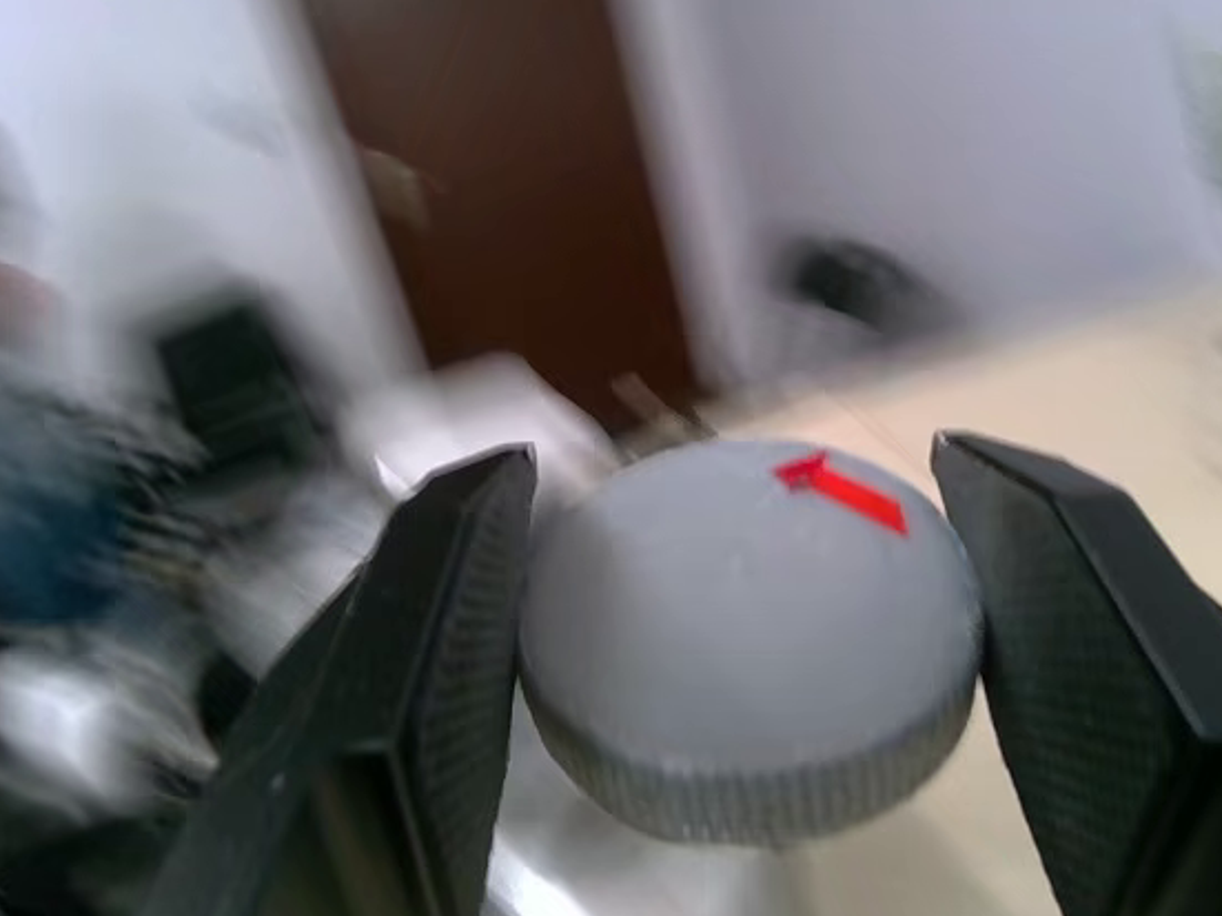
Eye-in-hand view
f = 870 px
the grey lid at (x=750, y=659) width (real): 4.3 cm
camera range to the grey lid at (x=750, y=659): 7.8 cm
